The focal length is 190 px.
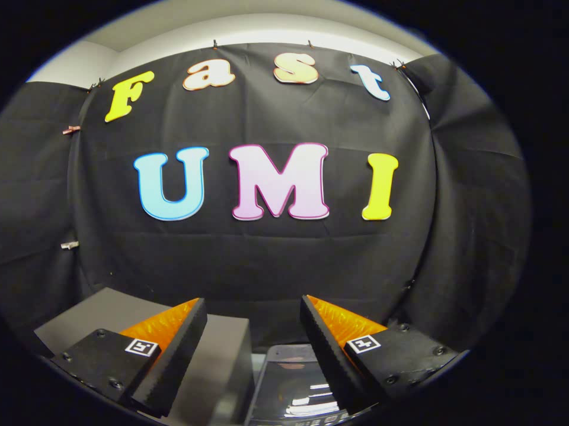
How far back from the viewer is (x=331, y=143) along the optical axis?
68.0 cm

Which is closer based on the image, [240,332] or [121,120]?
[240,332]

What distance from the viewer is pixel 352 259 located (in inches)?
29.59

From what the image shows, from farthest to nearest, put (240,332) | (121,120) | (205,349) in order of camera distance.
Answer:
1. (121,120)
2. (240,332)
3. (205,349)

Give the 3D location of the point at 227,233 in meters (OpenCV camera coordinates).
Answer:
(-0.209, 0.087, 0.697)

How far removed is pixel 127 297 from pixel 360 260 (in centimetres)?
81.5

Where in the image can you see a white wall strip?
[249,26]

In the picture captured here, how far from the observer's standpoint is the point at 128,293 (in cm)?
68.3

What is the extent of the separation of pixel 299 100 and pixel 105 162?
905 mm

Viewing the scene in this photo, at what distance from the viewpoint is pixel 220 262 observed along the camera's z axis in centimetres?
71.0

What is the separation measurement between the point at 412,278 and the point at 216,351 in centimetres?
101.1

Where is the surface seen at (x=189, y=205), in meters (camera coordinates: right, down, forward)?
(-0.350, -0.037, 0.665)

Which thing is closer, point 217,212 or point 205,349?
point 205,349

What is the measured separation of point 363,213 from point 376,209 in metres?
0.063

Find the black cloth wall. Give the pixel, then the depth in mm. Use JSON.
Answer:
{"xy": [254, 261], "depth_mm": 720}

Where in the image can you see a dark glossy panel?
(293, 384)

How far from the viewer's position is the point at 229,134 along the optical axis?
2.125ft

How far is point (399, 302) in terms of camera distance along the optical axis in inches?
32.88

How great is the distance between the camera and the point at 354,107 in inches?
26.46

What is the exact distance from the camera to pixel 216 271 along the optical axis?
0.713 meters
